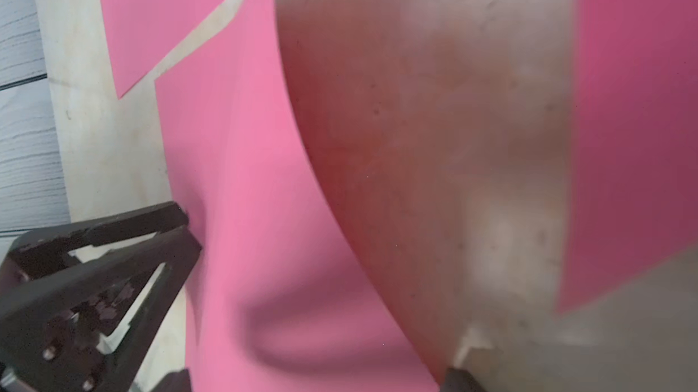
Prompt: Along the line the hand is pointing, how far ahead of the fingertips does the pink sheet located at 314,388 lie, in mm? A rough figure will do.
Response: 26mm.

Prompt: lateral offset of the pink sheet located at 314,388 from the gripper fingers, in mm? A rough figure will do.
Response: 3mm to the left.

Prompt: how about the pink sheet located at 314,388, up or down from the tool axis in the gripper cam?
Response: Down.

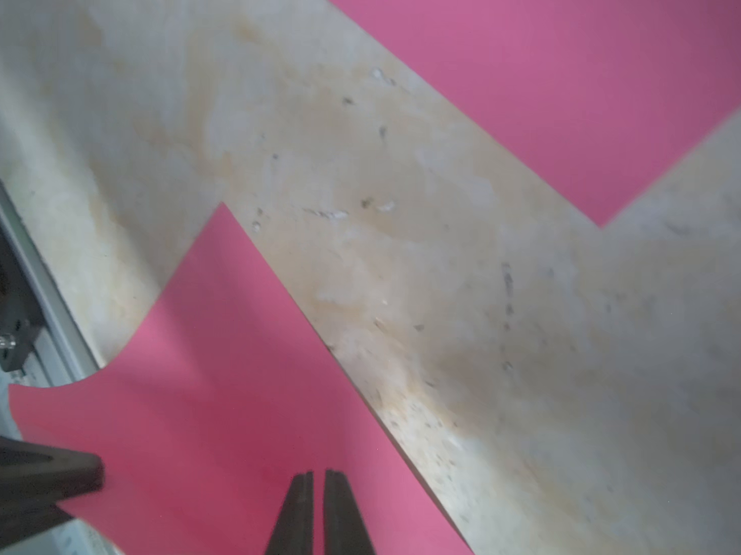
Prompt: Along the line the hand is pointing, how far ahead of the fingertips does the pink sheet located at 224,404 lie, in mm? A rough figure will do.
Response: 75mm.

Prompt: lateral offset of the pink sheet located at 224,404 from the gripper fingers, in mm? A rough figure will do.
Response: 53mm to the left.

